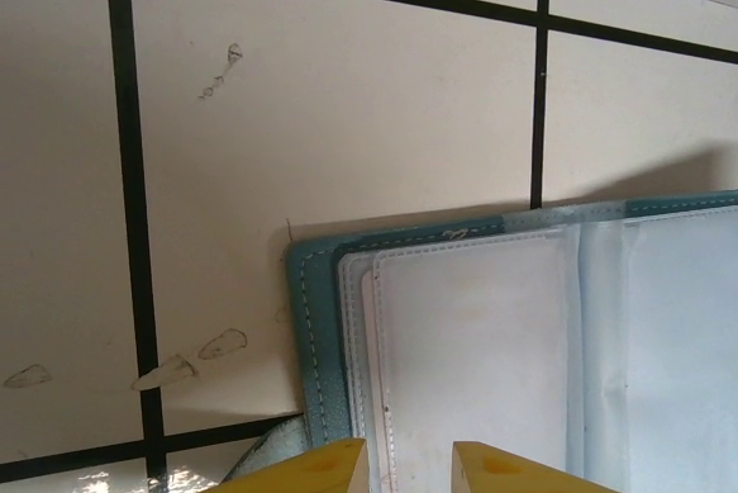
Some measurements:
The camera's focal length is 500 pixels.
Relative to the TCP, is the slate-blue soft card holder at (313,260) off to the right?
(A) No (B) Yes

(A)

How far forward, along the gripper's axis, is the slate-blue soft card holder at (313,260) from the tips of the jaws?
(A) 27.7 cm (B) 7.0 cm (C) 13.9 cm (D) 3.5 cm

(D)

